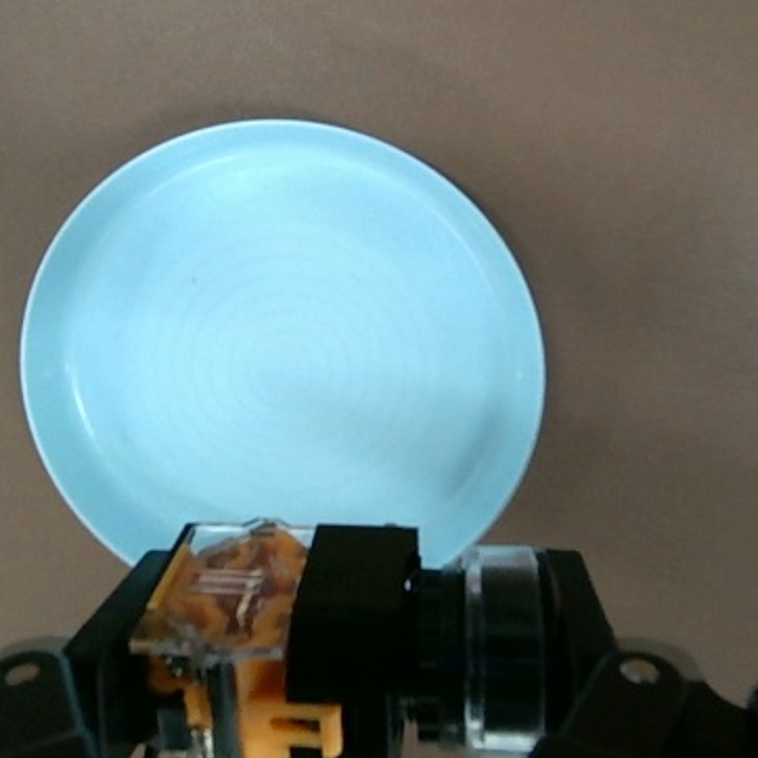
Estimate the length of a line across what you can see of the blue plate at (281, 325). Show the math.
Actual size ~ 18.3 cm
Edge pixels: (24, 340), (541, 344)
Size in pixels = sqrt((541 - 24)**2 + (344 - 340)**2) = 517 px
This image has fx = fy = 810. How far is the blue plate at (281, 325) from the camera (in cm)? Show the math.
Depth = focal length * actual size / size in pixels = 810 * 18.3 / 517 = 28.7 cm
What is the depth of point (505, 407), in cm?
30.1
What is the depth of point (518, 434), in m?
0.300
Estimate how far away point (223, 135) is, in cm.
27.1
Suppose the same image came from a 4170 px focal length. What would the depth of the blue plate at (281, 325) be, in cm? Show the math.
Depth = focal length * actual size / size in pixels = 4170 * 18.3 / 517 = 147.6 cm
